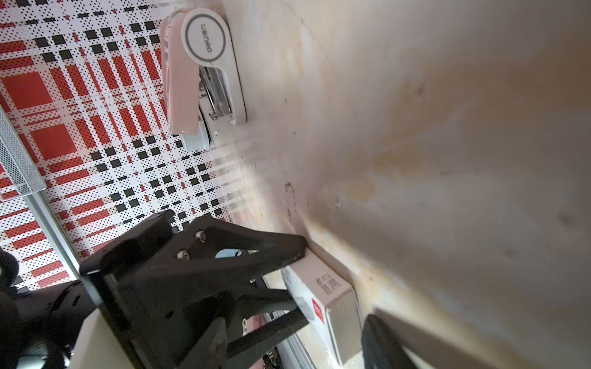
Camera distance of pixel <61, 305>? (Unit: centimeters)
Answer:
The range from the camera to pixel <61, 305> is 14.7 cm.
Measure how far pixel <78, 322> and pixel <156, 239> are from each other. (Unit: centimeters)
Answer:
The estimated distance from pixel <156, 239> to pixel <78, 322> is 5.9 cm.
What distance is pixel <493, 347> from the camera at? (Unit: centimeters)
Answer:
Pixel <493, 347> lies at roughly 5.0 cm from the camera.
From the camera, how far is pixel <156, 239>? (Unit: centimeters)
Answer:
The distance between the lens and pixel <156, 239> is 15.2 cm.
At what distance from the camera does pixel <576, 65> appear? (Unit: centimeters)
Answer:
Relative to the camera, pixel <576, 65> sits at a depth of 2.8 cm.
For this image, determine the depth of pixel <63, 170>. (Unit: centimeters)
Answer:
From where the picture was taken, pixel <63, 170> is about 62.4 cm away.
I'm trying to tell which is farther from the camera, pixel <78, 322> or pixel <428, 285>.
Answer:
In this photo, of pixel <78, 322> and pixel <428, 285>, the more distant one is pixel <78, 322>.
